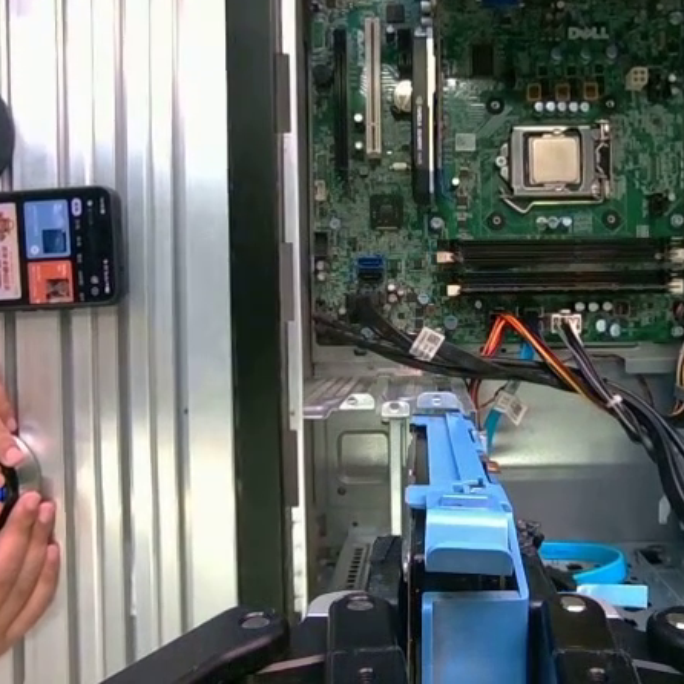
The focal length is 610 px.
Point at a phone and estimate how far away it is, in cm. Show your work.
Position in the image: (23, 247)
Opposite edges: (22, 192), (28, 305)
Span in pixels = √((28 − 22)² + (305 − 192)²) = 113 px
Physical span ≈ 7.5 cm
Distance = focal length × physical span ÷ span in pixels = 610 × 7.5 ÷ 113 = 40.5 cm
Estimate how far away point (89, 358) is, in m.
0.416
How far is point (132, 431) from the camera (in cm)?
41.7
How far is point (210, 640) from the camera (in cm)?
9.7
